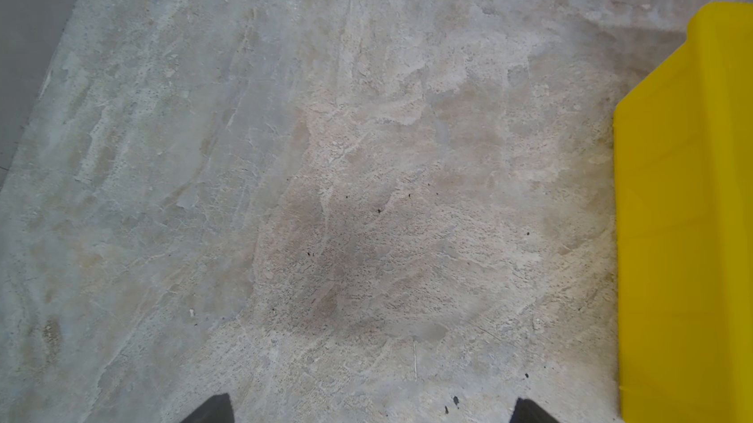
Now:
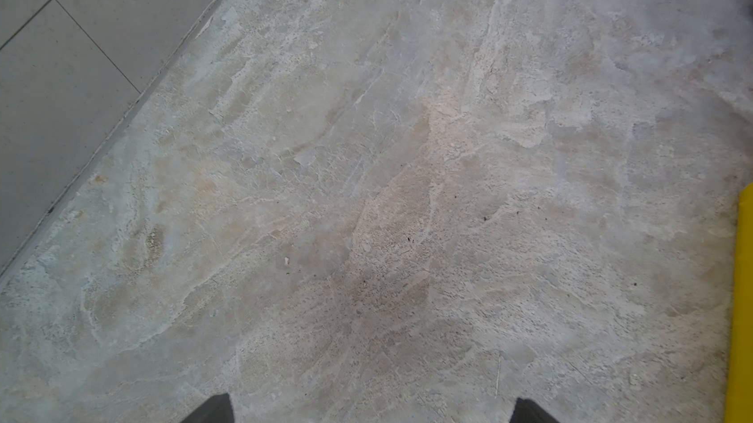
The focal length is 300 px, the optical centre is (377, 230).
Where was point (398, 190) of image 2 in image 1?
[288, 207]
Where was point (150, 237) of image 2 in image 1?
[46, 331]
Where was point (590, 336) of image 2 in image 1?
[493, 296]
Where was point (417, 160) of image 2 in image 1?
[302, 169]
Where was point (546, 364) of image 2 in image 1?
[458, 335]
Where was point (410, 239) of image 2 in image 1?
[309, 253]
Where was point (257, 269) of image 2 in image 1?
[163, 330]
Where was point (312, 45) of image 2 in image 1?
[168, 73]
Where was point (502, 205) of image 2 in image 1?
[393, 191]
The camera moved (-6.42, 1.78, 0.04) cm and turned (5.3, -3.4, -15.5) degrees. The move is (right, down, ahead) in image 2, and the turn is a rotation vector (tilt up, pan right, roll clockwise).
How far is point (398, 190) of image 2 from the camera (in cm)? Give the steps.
Match in image 1: (288, 207)
Lens distortion: small
Without the rotation = (288, 207) rotated by (-5.3, 3.4, 15.5) degrees = (313, 215)
Shift in x = 313 − 398 = -85 px
Pixels from centre = 313 − 377 = -64 px
Depth = (focal length × move right − pixels from centre × move ahead) / shift = (300 × (-6.42) − (-64) × 0.04) / (-85) = (-1926 − (-2.56)) / (-85) = -1923.44 / (-85) = 22.6 cm
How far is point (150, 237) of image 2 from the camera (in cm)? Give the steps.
Match in image 1: (46, 331)
Lens distortion: small
Without the rotation = (46, 331) rotated by (-5.3, 3.4, 15.5) degrees = (59, 268)
Shift in x = 59 − 150 = -91 px
Pixels from centre = 59 − 377 = -318 px
Depth = (focal length × move right − pixels from centre × move ahead) / shift = (300 × (-6.42) − (-318) × 0.04) / (-91) = (-1926 − (-12.72)) / (-91) = -1913.28 / (-91) = 21.0 cm
